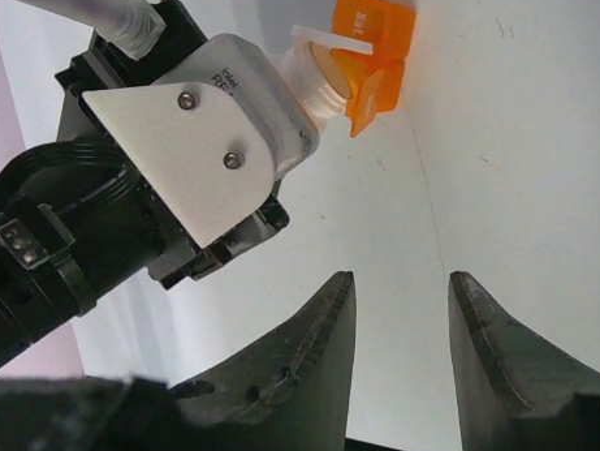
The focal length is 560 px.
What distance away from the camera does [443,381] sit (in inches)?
12.62

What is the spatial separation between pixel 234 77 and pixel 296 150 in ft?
0.086

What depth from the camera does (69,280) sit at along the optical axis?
21.1cm

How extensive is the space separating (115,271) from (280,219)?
65 millimetres

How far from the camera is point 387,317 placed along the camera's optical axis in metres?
0.346

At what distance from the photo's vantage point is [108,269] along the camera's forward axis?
0.223m

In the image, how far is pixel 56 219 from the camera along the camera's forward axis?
0.206 m

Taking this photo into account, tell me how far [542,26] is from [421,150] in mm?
92

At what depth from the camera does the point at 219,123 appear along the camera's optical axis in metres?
0.156

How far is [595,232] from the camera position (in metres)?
0.229

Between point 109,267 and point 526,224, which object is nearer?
point 109,267

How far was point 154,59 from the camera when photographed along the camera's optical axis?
159 mm

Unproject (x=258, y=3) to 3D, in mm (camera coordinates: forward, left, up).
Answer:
(379, 26, 147)

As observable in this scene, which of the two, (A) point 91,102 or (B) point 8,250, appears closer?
(A) point 91,102

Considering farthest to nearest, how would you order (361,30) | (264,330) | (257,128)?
(264,330)
(361,30)
(257,128)

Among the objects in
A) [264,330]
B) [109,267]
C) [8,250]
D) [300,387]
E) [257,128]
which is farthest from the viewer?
[264,330]

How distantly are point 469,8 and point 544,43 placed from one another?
0.144 feet

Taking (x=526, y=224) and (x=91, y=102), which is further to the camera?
(x=526, y=224)

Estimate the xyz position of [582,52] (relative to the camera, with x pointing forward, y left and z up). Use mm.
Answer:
(217, -118, 73)

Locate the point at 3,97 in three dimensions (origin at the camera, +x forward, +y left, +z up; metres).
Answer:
(0.861, 0.406, 0.180)

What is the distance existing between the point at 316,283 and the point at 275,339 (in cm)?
29.8

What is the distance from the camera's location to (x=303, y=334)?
0.098m
